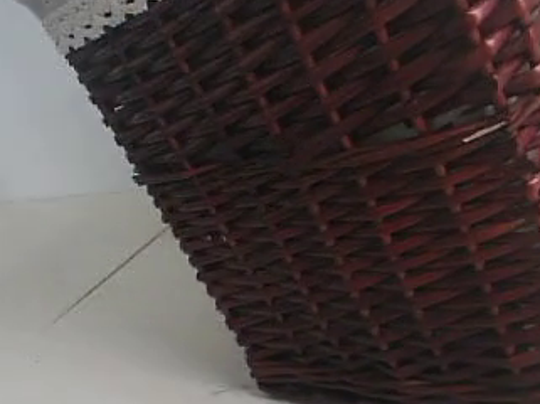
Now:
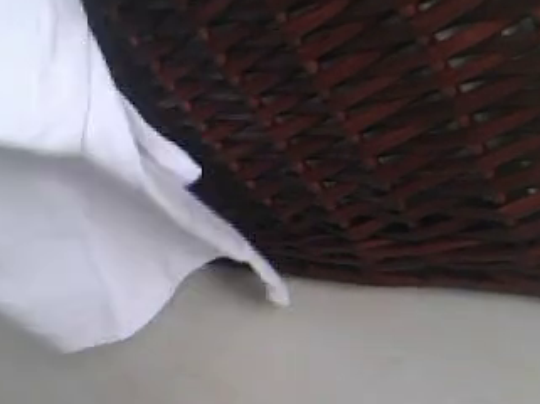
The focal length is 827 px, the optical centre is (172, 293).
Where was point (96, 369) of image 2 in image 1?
out of view
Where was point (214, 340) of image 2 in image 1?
out of view
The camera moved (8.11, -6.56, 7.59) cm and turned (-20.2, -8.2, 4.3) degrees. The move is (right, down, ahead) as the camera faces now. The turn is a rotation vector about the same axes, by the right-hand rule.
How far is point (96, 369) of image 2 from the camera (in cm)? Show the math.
Same point in image 1: out of view, so can't triangulate
Estimated depth ≈ 52.8 cm
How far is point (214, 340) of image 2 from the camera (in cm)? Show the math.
Same point in image 1: out of view, so can't triangulate
Estimated depth ≈ 47.5 cm
